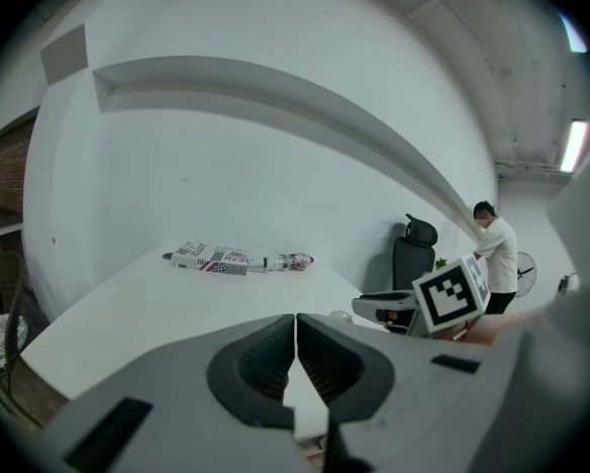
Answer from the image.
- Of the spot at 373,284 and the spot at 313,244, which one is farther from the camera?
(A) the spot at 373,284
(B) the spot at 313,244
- A
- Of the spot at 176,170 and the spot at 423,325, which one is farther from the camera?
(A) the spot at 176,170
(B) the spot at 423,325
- A
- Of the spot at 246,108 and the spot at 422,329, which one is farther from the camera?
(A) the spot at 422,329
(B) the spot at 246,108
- B
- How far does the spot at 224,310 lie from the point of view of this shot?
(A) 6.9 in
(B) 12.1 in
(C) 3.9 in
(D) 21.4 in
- B
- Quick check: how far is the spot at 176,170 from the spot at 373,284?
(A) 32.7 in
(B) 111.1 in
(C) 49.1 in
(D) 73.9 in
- C
